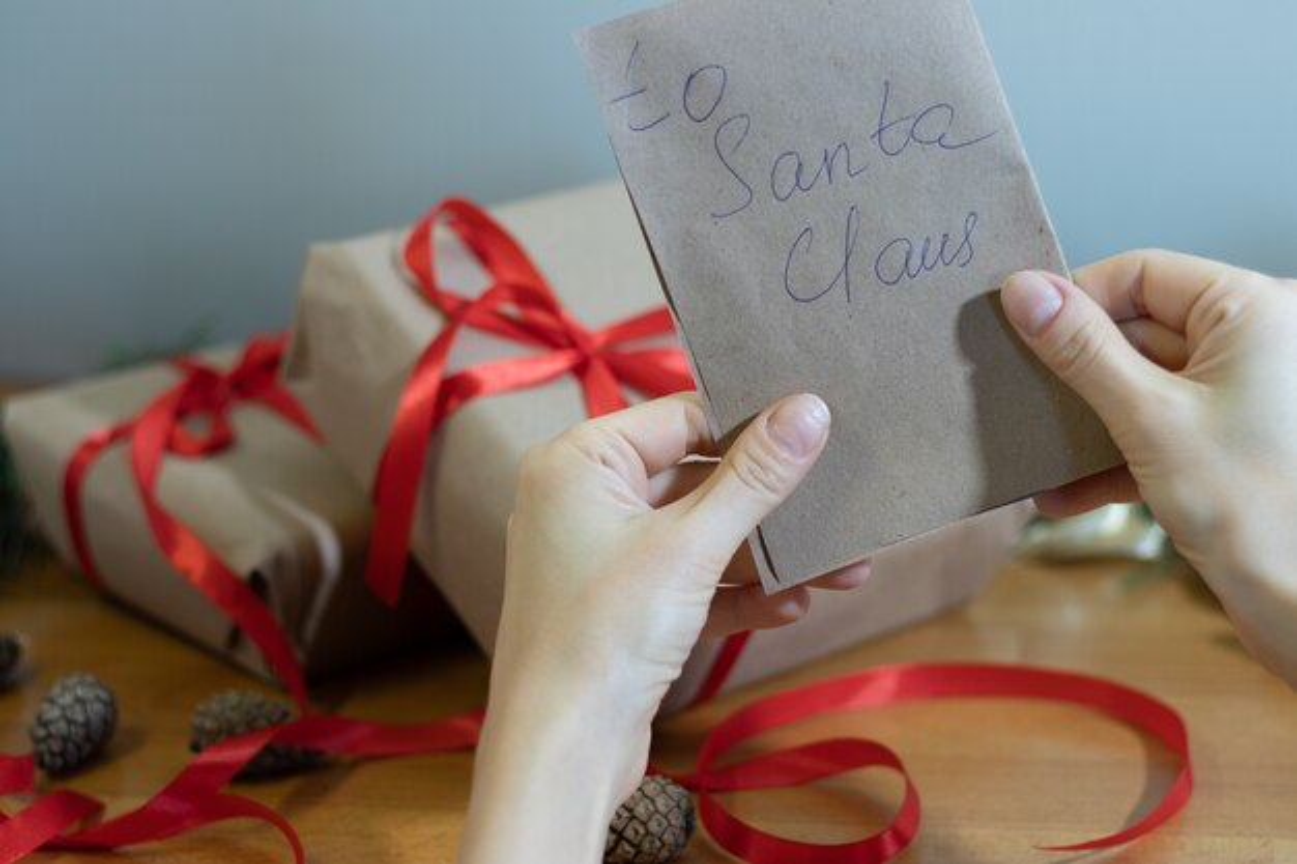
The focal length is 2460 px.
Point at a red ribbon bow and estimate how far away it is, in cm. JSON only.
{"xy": [516, 324], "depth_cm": 95.1}
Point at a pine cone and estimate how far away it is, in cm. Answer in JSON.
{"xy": [249, 720], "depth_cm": 92.6}
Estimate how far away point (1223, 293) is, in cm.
78.9
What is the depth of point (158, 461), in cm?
101.4
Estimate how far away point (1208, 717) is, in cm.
91.8
